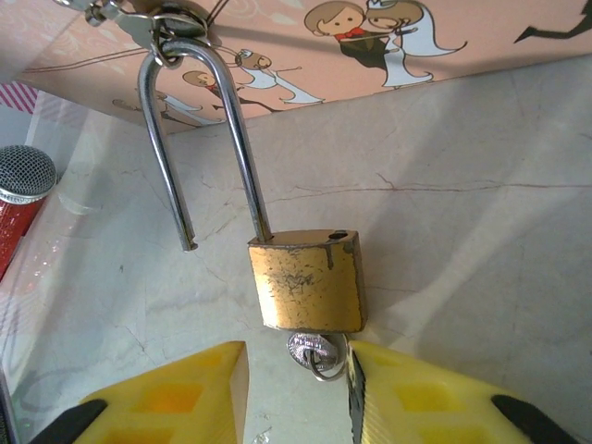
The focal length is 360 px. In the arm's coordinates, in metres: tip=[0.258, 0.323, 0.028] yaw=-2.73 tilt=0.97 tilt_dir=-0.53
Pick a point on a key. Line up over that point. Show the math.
Key: pixel (314, 351)
Spot straight below the gripper: (326, 356)
Gap right in the picture ≈ -0.005 m
Gap up in the picture ≈ 0.001 m
Picture right, in the arm's axes = (cos(yaw), sin(yaw)) = (cos(-2.73), sin(-2.73)) = (-0.916, -0.400)
Picture up, in the arm's axes = (-sin(yaw), cos(yaw)) = (0.400, -0.916)
Move = gap right × picture right + gap up × picture up = -0.005 × (-0.916, -0.400) + 0.001 × (0.400, -0.916) = (0.005, 0.001) m
New position = tip + move = (0.258, 0.323) + (0.005, 0.001) = (0.263, 0.324) m
Distance to move = √(0.005² + 0.001²) = 0.005 m
Lined up already (within 0.02 m)? 0.005 < 0.02, so yes
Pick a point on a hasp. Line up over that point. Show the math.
Hasp: pixel (162, 22)
Spot straight below the gripper: (326, 356)
Gap right in the picture ≈ 0.000 m
Gap up in the picture ≈ 0.074 m
Picture right, in the arm's axes = (cos(yaw), sin(yaw)) = (cos(-2.73), sin(-2.73)) = (-0.916, -0.400)
Picture up, in the arm's axes = (-sin(yaw), cos(yaw)) = (0.400, -0.916)
Move = gap right × picture right + gap up × picture up = 0.000 × (-0.916, -0.400) + 0.074 × (0.400, -0.916) = (0.030, -0.068) m
New position = tip + move = (0.258, 0.323) + (0.030, -0.068) = (0.288, 0.255) m
Distance to move = √(0.030² + (-0.068)²) = 0.074 m
Lined up already (within 0.02 m)? 0.074 ≥ 0.02, so no
